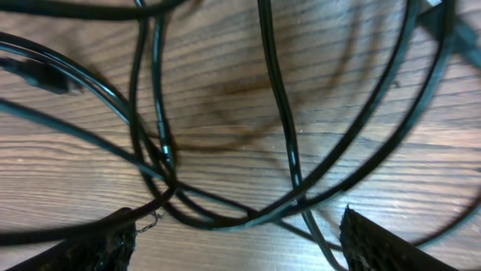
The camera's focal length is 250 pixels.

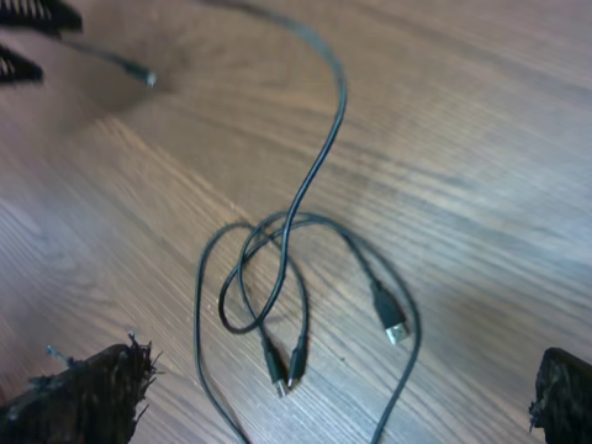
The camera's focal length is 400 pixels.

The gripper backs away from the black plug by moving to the left.
